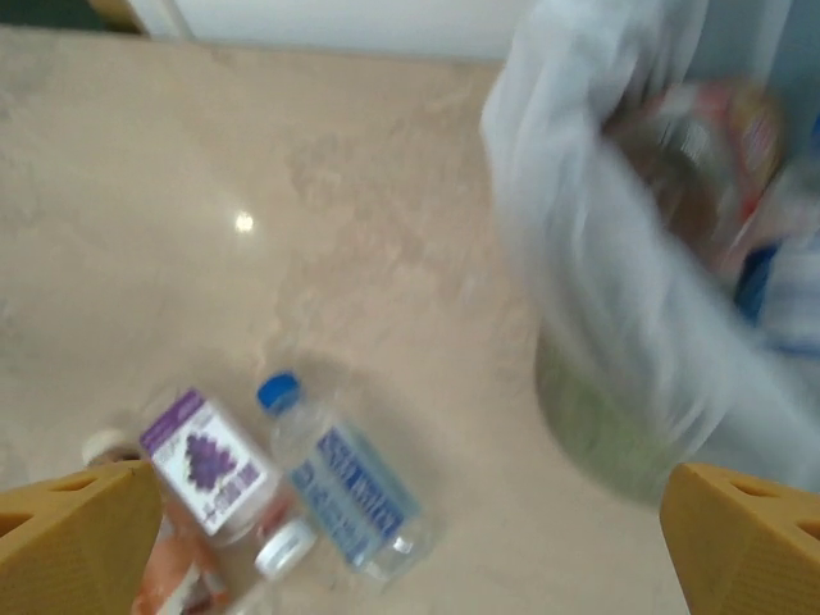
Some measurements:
[request] What is the forward (approach-axis) distance from the jaw tips to the white bag at (633, 314), in inches?
[reply] 1.7 in more.
[request] Looking at the image, is the white bag at (633, 314) situated on the gripper's left or right?
[reply] Right, as far as I can tell.
